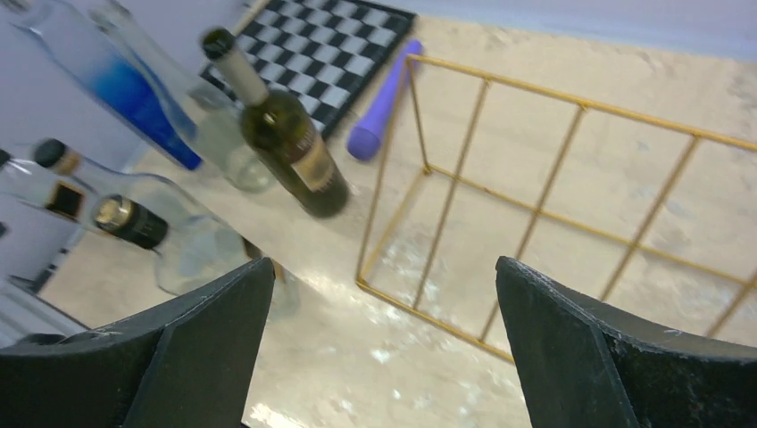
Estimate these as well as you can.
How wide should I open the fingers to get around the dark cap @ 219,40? 0.027 meters
